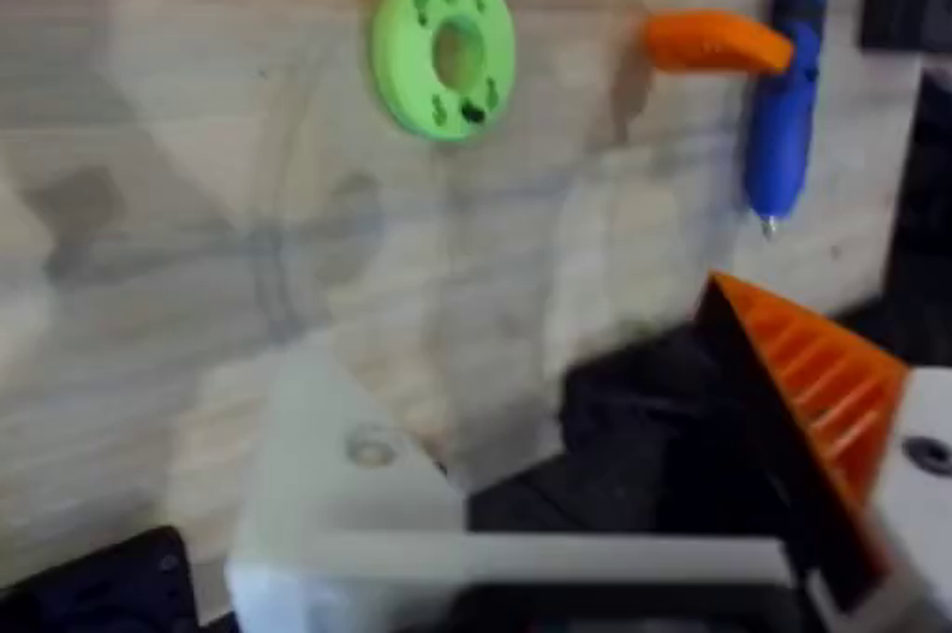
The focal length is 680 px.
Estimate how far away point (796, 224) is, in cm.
69.0
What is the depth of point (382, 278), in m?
0.391
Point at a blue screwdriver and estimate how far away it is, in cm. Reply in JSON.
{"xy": [783, 95], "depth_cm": 56.5}
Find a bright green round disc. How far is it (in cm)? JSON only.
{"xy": [444, 43], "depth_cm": 37.0}
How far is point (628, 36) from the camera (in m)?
0.484
